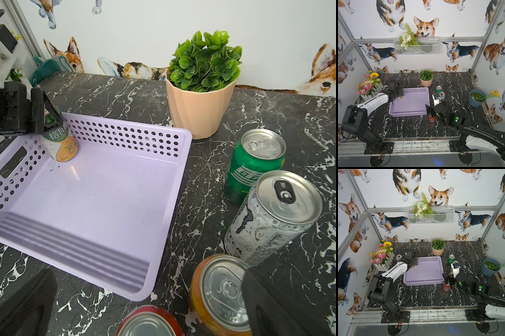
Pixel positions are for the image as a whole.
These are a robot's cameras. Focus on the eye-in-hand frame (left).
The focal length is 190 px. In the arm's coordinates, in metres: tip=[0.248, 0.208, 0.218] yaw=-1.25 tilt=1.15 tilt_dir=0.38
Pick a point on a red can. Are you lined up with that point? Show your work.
Red can: at (147, 322)
Spot straight below the gripper: (169, 313)
Gap right in the picture ~ -0.014 m
Gap up in the picture ~ -0.014 m
Picture right, in the arm's axes = (cos(yaw), sin(yaw)) = (cos(-1.25), sin(-1.25)) = (0.315, -0.949)
Picture up, in the arm's axes = (-sin(yaw), cos(yaw)) = (0.949, 0.315)
Move = gap right * picture right + gap up * picture up = -0.014 * (0.315, -0.949) + (-0.014) * (0.949, 0.315) = (-0.018, 0.009) m
Target = tip + move = (0.248, 0.208) + (-0.018, 0.009) = (0.230, 0.217) m
Distance to move = sqrt((-0.018)**2 + 0.009**2) = 0.02012 m
Lined up (within 0.02 m)? 0.02012 >= 0.02, so no
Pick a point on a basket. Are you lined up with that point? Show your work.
Basket: at (97, 197)
Spot straight below the gripper: (169, 313)
Gap right in the picture ~ -0.134 m
Gap up in the picture ~ 0.175 m
Picture right, in the arm's axes = (cos(yaw), sin(yaw)) = (cos(-1.25), sin(-1.25)) = (0.315, -0.949)
Picture up, in the arm's axes = (-sin(yaw), cos(yaw)) = (0.949, 0.315)
Move = gap right * picture right + gap up * picture up = -0.134 * (0.315, -0.949) + 0.175 * (0.949, 0.315) = (0.124, 0.182) m
Target = tip + move = (0.248, 0.208) + (0.124, 0.182) = (0.372, 0.390) m
Distance to move = sqrt(0.124**2 + 0.182**2) = 0.220 m
Lined up (within 0.02 m)? 0.220 >= 0.02, so no
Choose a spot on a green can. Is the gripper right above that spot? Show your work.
Green can: at (254, 162)
Spot straight below the gripper: (169, 313)
Gap right in the picture ~ 0.126 m
Gap up in the picture ~ 0.144 m
Picture right, in the arm's axes = (cos(yaw), sin(yaw)) = (cos(-1.25), sin(-1.25)) = (0.315, -0.949)
Picture up, in the arm's axes = (-sin(yaw), cos(yaw)) = (0.949, 0.315)
Move = gap right * picture right + gap up * picture up = 0.126 * (0.315, -0.949) + 0.144 * (0.949, 0.315) = (0.176, -0.074) m
Target = tip + move = (0.248, 0.208) + (0.176, -0.074) = (0.424, 0.134) m
Distance to move = sqrt(0.176**2 + (-0.074)**2) = 0.191 m
Lined up (within 0.02 m)? 0.191 >= 0.02, so no
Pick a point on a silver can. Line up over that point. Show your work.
Silver can: at (272, 218)
Spot straight below the gripper: (169, 313)
Gap right in the picture ~ 0.103 m
Gap up in the picture ~ 0.056 m
Picture right, in the arm's axes = (cos(yaw), sin(yaw)) = (cos(-1.25), sin(-1.25)) = (0.315, -0.949)
Picture up, in the arm's axes = (-sin(yaw), cos(yaw)) = (0.949, 0.315)
Move = gap right * picture right + gap up * picture up = 0.103 * (0.315, -0.949) + 0.056 * (0.949, 0.315) = (0.086, -0.080) m
Target = tip + move = (0.248, 0.208) + (0.086, -0.080) = (0.334, 0.128) m
Distance to move = sqrt(0.086**2 + (-0.080)**2) = 0.117 m
Lined up already (within 0.02 m)? 0.117 >= 0.02, so no
